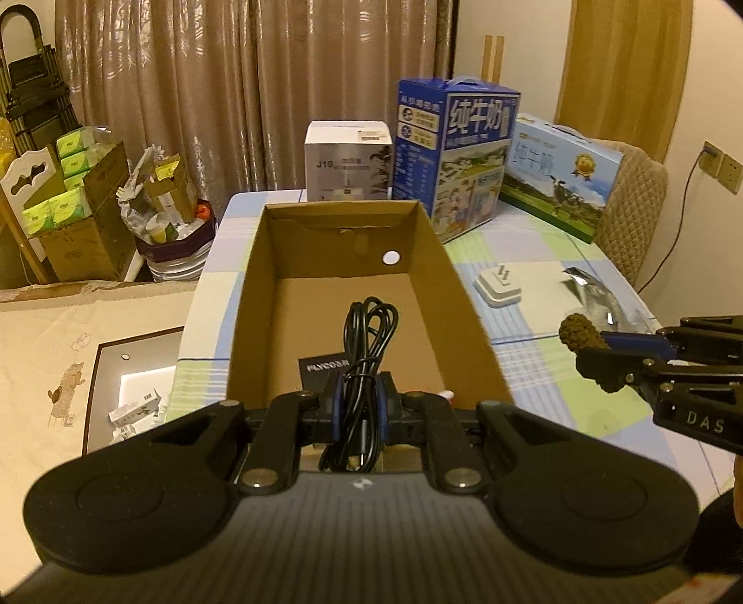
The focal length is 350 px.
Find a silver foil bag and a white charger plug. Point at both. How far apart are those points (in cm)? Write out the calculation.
Silver foil bag: at (590, 293), depth ≈ 47.8 cm
White charger plug: at (498, 286), depth ≈ 49.1 cm
Offset across the image ≈ 16.9 cm
Depth offset = 49.1 - 47.8 = 1.3 cm
Total distance = √(offset across the image² + depth offset²) = √(16.9² + 1.3²) = 16.9 cm
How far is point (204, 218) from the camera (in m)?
1.090
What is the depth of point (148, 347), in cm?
64.1
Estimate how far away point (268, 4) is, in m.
0.998
